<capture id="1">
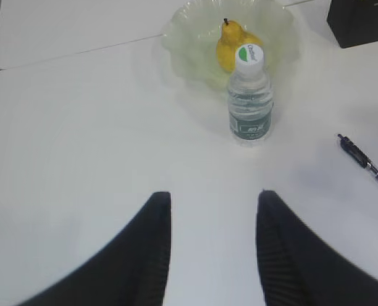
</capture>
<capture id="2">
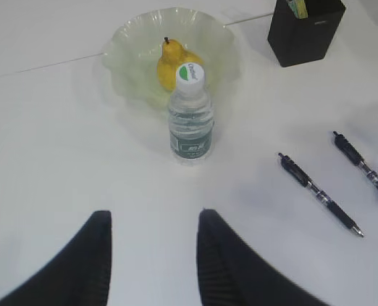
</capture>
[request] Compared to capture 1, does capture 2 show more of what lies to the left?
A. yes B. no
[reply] B. no
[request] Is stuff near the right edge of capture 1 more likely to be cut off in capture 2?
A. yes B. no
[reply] B. no
